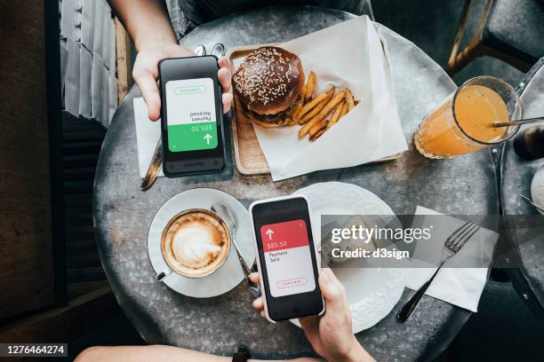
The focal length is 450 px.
Measured across, the glass of orange juice at pixel [469, 119] comes to 8.1 cm.
Measured across, the black smartphone at pixel [286, 258] comes to 6.8 cm.
Measured across, the smartphone with green screen at pixel [191, 116] comes to 7.7 cm.
